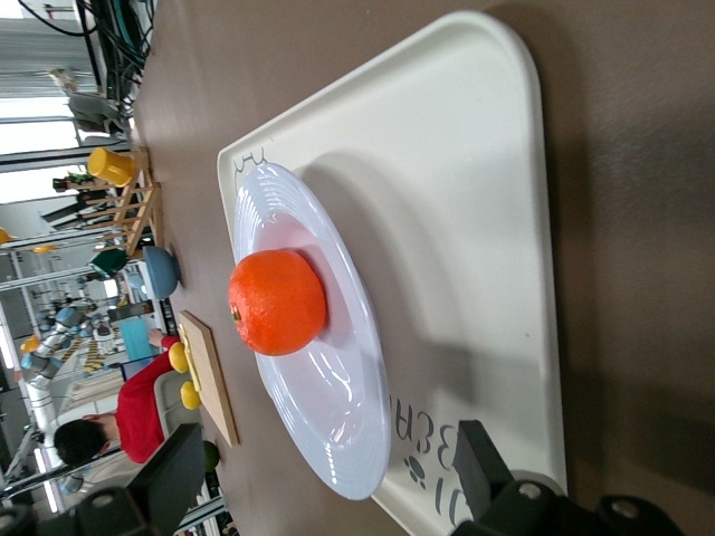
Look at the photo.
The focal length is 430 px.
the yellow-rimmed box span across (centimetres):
Yellow-rimmed box not found.
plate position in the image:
<335, 414>
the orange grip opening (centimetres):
6.5
